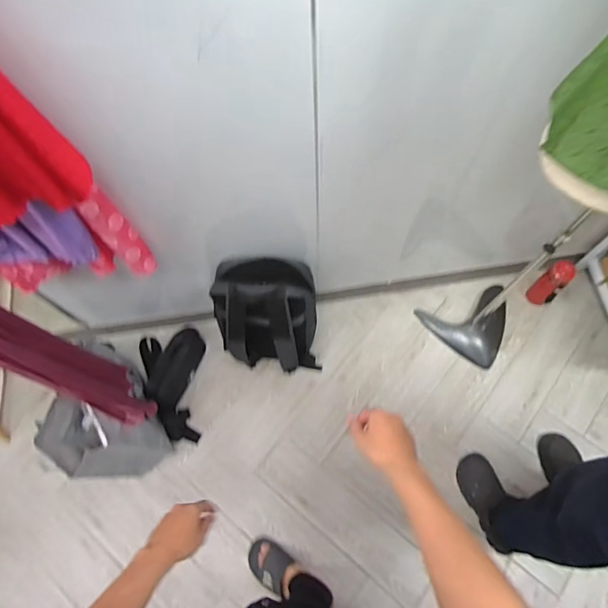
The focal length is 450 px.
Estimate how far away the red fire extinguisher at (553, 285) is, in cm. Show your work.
Opposite edges: (571, 262), (530, 303)
Real size ≈ 19.5 cm
Size in pixels = sqrt((571 - 530)^2 + (303 - 262)^2) = 58 px
Distance from the camera = focal length * real size / size in pixels = 450 * 19.5 / 58 = 151.3 cm
